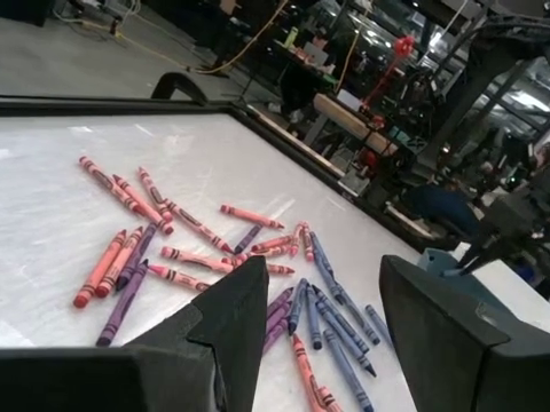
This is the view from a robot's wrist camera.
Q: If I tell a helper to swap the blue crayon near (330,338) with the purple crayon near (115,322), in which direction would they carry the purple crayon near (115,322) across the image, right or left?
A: right
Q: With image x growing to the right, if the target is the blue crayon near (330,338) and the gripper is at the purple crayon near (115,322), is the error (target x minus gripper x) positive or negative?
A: positive
